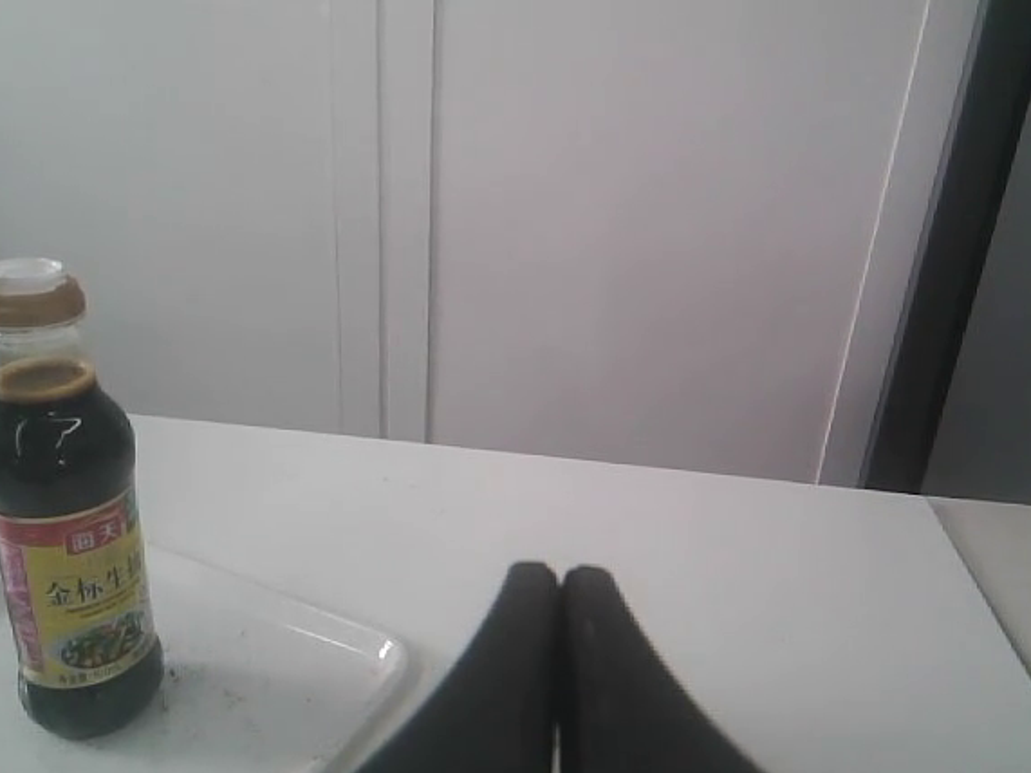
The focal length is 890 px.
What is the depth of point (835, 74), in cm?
102.7
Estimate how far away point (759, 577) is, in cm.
61.6
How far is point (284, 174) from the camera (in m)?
1.15
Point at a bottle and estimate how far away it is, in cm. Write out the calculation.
Pixel: (67, 508)
Edges: (31, 258), (94, 736)
Span in pixels = sqrt((94 - 31)^2 + (736 - 258)^2) = 482 px
Actual span: about 23.3 cm
Distance from the camera = focal length * actual span / span in pixels = 890 * 23.3 / 482 = 43.0 cm
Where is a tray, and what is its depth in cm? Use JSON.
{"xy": [289, 698], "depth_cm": 48.1}
